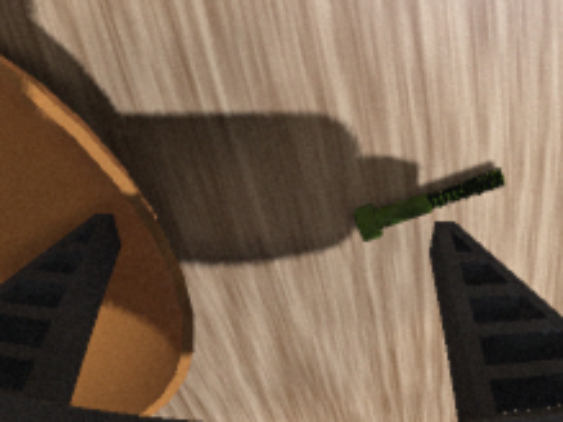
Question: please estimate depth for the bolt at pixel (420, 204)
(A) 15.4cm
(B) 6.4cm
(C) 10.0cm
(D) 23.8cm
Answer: A

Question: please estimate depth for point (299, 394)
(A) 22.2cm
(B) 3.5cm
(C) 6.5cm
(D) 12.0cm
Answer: A

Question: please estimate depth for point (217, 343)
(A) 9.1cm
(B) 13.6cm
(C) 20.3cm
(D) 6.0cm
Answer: C

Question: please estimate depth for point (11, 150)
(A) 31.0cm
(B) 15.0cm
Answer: B

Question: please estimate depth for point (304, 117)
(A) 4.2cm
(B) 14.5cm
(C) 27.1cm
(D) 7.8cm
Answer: B

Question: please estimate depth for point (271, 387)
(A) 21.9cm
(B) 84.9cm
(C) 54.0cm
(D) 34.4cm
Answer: A

